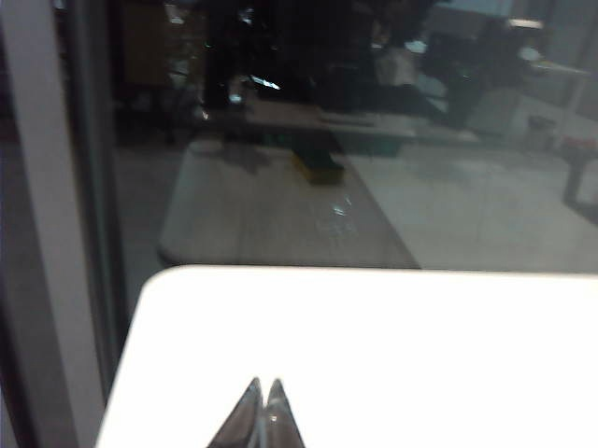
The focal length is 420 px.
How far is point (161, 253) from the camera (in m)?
0.464
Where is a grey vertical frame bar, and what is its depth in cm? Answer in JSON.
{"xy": [28, 19], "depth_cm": 30.0}
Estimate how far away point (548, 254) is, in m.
0.553
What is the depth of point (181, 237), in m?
0.459
